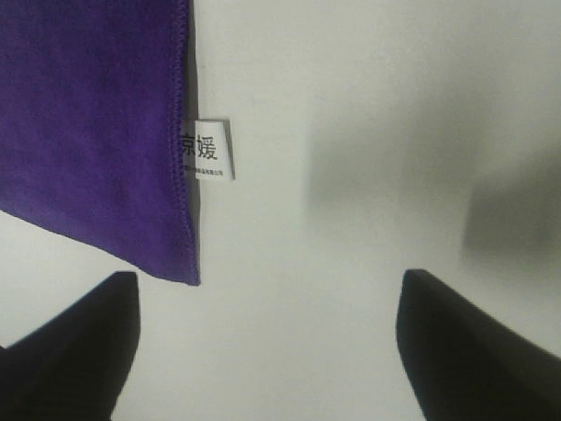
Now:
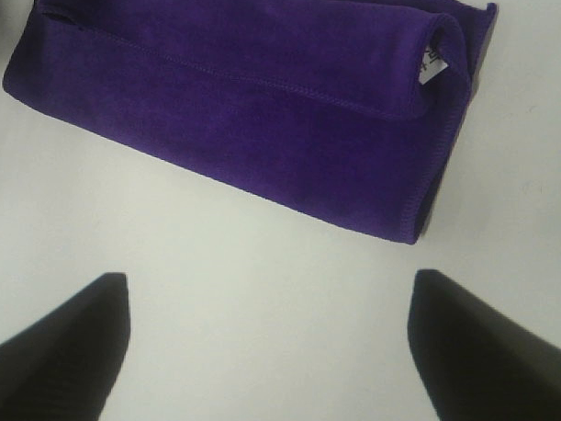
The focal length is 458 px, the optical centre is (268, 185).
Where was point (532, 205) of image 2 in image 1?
out of view
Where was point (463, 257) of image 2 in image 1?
out of view
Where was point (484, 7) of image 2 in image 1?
out of view
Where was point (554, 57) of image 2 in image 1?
out of view
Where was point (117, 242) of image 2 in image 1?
out of view
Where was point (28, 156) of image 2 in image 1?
out of view
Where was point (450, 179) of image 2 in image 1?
out of view
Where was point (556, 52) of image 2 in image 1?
out of view
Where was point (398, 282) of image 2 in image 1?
out of view
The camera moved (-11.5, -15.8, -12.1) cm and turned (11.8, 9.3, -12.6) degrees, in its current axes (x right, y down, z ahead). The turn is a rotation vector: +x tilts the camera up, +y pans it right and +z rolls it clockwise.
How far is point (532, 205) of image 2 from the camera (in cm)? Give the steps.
Same point in image 1: out of view, so can't triangulate
Depth ≈ 25.8 cm
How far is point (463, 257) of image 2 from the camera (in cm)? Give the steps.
Same point in image 1: out of view, so can't triangulate
Depth ≈ 27.2 cm
